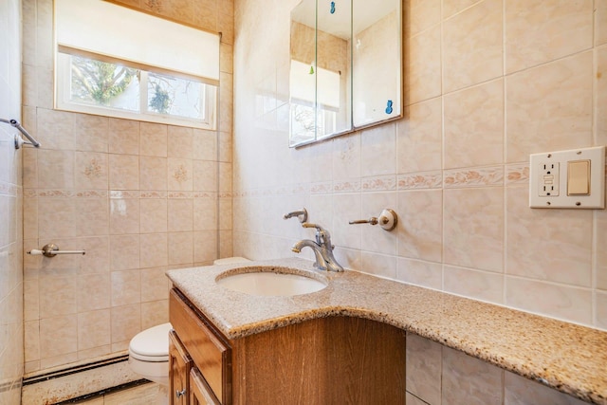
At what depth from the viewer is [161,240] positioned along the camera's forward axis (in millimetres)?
1998

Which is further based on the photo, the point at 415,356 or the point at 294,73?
the point at 294,73

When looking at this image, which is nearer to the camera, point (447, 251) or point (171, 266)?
point (447, 251)

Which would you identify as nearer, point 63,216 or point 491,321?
point 491,321

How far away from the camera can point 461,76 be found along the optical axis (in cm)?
81

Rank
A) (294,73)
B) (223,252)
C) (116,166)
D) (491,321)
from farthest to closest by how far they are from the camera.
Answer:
(223,252), (116,166), (294,73), (491,321)

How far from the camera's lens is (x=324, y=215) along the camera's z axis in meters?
1.29

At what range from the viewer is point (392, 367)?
0.88m

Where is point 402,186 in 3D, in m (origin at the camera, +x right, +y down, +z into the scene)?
(0.32, -0.05, 0.96)

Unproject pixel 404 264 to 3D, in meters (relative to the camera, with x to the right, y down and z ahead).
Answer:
(0.33, 0.20, 0.96)

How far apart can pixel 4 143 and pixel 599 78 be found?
1.94 m

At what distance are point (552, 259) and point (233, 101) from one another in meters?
2.11

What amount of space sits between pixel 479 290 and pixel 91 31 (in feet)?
7.67

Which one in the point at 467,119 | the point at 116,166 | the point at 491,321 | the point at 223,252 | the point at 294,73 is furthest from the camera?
the point at 223,252

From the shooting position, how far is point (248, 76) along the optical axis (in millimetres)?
2006

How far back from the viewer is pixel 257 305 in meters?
0.75

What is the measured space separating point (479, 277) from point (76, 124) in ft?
7.09

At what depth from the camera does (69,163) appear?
174 cm

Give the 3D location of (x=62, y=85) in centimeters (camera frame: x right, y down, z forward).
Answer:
(-143, -69, 176)

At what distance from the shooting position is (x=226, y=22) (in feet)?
7.22

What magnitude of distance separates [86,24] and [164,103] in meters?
0.57

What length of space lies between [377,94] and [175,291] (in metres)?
1.04

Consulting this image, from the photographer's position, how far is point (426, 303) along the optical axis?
76 centimetres
